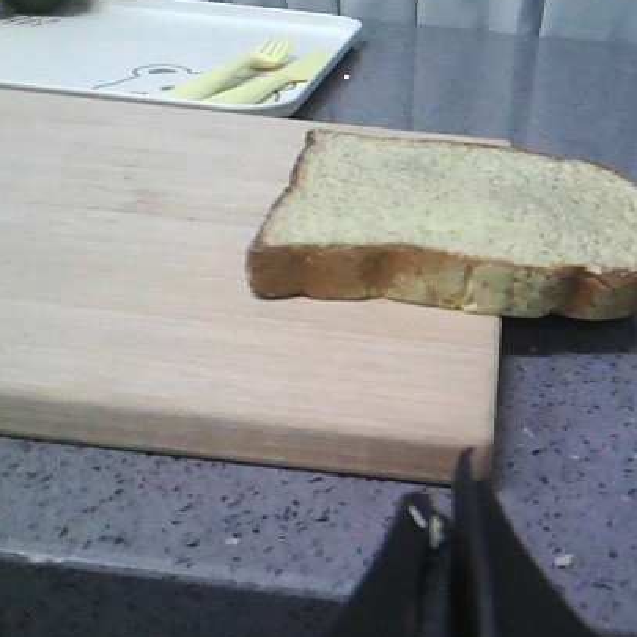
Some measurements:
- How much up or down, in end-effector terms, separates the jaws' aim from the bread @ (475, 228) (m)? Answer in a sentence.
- In gripper coordinates, the vertical delta from the gripper's pointing axis to the bread @ (475, 228) is 0.012 m up.
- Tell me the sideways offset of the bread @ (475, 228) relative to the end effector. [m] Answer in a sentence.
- The horizontal offset in the image from the tool tip to the bread @ (475, 228) is 0.010 m to the right.
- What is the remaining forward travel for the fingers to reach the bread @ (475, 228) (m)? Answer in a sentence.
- Along where the gripper points, the separation between its tips and the bread @ (475, 228) is 0.167 m.
